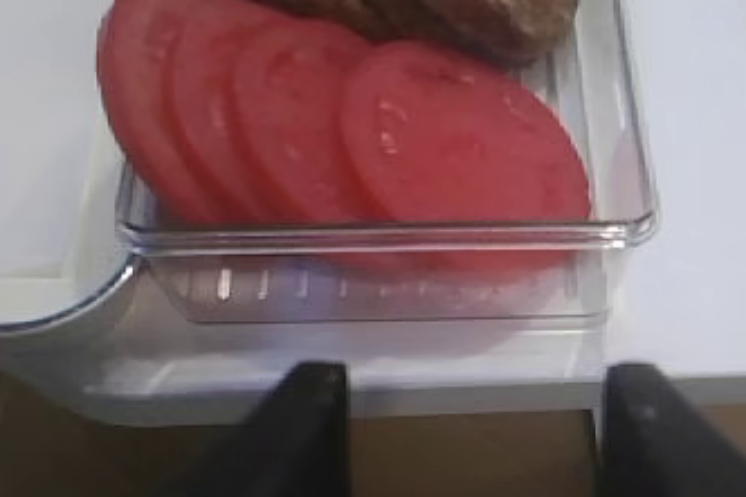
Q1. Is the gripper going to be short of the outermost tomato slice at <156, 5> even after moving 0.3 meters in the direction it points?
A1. no

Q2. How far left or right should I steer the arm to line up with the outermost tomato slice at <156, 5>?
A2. 0.083 meters left

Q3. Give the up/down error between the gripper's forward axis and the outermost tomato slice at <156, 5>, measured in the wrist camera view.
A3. 0.014 meters up

